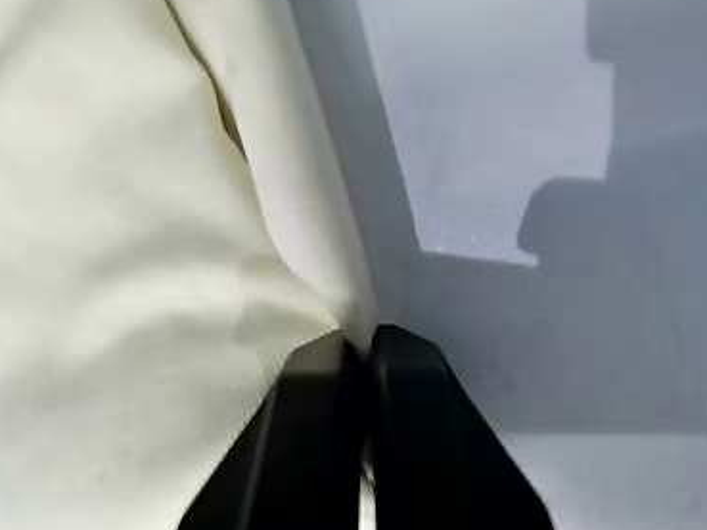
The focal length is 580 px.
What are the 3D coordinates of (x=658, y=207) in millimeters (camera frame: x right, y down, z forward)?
(43, -8, 79)

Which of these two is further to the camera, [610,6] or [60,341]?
[60,341]

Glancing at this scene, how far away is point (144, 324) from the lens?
0.106m

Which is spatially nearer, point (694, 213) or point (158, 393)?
point (694, 213)

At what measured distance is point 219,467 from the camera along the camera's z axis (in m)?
0.067

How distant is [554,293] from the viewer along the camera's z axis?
87 millimetres

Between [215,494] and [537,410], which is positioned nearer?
[215,494]

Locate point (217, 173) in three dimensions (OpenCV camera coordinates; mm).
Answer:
(-22, -15, 102)

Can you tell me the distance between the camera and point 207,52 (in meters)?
0.101

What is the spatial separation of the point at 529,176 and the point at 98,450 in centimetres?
9.1

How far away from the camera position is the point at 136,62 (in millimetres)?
104

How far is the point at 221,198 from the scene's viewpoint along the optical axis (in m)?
0.102

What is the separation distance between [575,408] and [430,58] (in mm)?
59

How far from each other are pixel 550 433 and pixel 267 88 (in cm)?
7.1

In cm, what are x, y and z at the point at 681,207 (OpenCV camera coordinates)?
(4.5, -0.8, 7.8)

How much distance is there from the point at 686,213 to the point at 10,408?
0.121 meters

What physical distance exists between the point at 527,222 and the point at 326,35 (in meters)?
0.042

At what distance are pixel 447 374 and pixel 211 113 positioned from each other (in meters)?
0.060

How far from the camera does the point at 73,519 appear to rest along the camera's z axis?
0.370 feet

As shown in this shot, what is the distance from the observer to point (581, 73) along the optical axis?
0.270ft

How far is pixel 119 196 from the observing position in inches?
4.17
